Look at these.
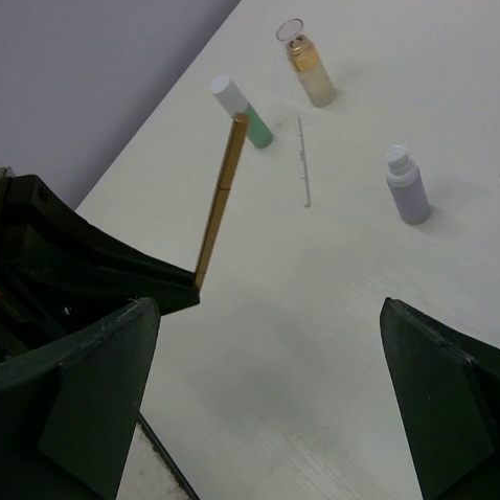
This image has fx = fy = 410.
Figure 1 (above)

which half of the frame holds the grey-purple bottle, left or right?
Right

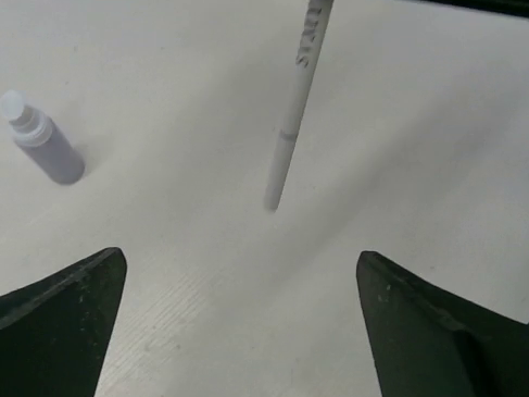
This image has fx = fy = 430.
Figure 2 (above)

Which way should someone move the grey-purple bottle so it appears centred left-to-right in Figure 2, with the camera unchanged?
Right

